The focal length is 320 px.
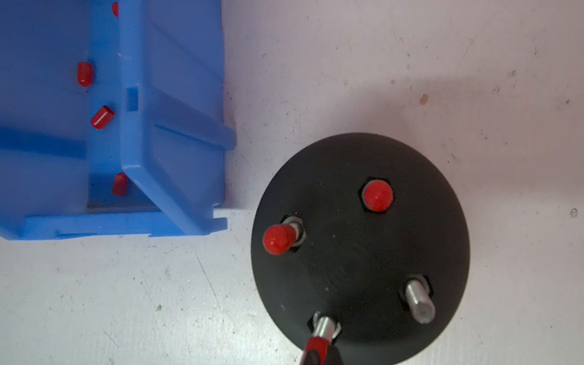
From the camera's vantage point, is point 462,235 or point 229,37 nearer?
point 462,235

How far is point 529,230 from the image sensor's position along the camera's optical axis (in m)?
0.210

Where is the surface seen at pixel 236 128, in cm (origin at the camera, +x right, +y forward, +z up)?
(-4.4, 27.0, 4.2)

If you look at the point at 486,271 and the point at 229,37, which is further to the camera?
the point at 229,37

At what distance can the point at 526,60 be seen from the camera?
0.216m

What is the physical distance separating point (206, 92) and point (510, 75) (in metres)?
0.225

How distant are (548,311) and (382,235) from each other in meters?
0.174

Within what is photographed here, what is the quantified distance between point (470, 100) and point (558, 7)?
0.288 ft

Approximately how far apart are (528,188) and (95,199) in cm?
35.2

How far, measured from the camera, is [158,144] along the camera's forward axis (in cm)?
17.7

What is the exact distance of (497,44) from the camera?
22.1cm

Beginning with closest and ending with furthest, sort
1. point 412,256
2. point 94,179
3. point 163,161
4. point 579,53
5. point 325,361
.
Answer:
point 325,361, point 412,256, point 163,161, point 579,53, point 94,179

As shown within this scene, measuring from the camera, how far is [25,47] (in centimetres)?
26.2

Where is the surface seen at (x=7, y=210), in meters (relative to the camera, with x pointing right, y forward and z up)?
(-0.196, 0.244, -0.019)

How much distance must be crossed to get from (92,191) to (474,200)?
1.043ft

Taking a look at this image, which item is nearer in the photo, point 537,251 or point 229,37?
point 537,251

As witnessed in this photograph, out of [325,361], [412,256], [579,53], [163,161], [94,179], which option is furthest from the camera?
[94,179]

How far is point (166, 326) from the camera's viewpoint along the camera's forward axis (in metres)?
0.280

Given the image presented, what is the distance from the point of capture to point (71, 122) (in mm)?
292

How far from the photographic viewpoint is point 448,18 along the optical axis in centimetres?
23.1

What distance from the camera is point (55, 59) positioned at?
282mm

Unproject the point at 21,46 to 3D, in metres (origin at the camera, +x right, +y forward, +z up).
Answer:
(-0.199, 0.259, 0.094)

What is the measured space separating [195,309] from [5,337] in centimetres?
19.2
